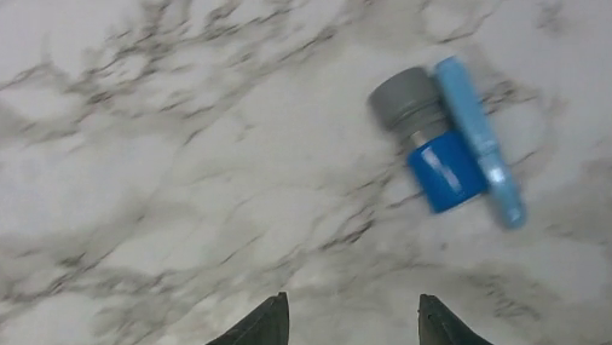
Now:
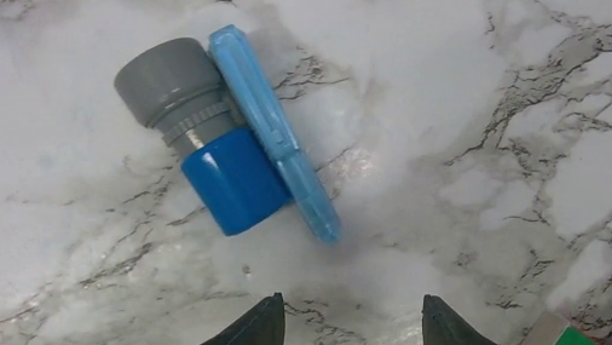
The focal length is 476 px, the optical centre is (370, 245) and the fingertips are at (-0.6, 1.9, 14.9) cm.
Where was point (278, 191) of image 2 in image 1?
[476, 182]
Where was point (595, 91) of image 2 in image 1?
out of view
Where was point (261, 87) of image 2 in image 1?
[470, 102]
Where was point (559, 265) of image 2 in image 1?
out of view
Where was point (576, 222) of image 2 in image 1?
out of view
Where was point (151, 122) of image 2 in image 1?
[390, 126]
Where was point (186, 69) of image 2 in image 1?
[419, 88]
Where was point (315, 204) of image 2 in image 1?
[503, 195]
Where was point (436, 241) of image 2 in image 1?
[606, 233]
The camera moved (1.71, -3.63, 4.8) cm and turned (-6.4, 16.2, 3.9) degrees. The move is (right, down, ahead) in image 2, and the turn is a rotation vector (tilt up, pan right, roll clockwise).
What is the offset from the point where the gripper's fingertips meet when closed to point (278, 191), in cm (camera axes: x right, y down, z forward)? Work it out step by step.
Match in image 1: (476, 182)
Lens distortion: small
Without the rotation = (476, 182) rotated by (6.4, -16.2, -3.9) degrees = (334, 126)
Shift in y = 126 - 191 = -65 px
Pixels from centre = 126 - 245 = -119 px
Depth = (focal length · move down - pixels from centre · move ahead) / shift = (476 · (-3.63) - (-119) · 4.8) / (-65) = (-1727.88 - (-571.2)) / (-65) = -1156.68 / (-65) = 17.8 cm
Right of the camera = (x - centre x) · depth / focal length = (278 - 370) · 17.8 / 476 = -3.4 cm
Down from the camera = (y - centre y) · depth / focal length = (191 - 245) · 17.8 / 476 = -2.0 cm
From the fingertips = (right, down, depth) - fingertips = (-3.4, -2.0, 17.8) - (-0.6, 1.9, 14.9) = (-2.8, -3.9, 2.9) cm
Between the fingers? no
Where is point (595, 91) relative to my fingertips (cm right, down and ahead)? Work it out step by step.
Match in image 1: out of view, so can't triangulate
Estimated depth ≈ 20.6 cm
Right of the camera ≈ 9.9 cm
Down from the camera ≈ -6.8 cm
From the fingertips = (right, down, depth) - fingertips = (9.9, -6.8, 20.6) - (-0.6, 1.9, 14.9) = (10.5, -8.7, 5.7) cm
Between the fingers? no
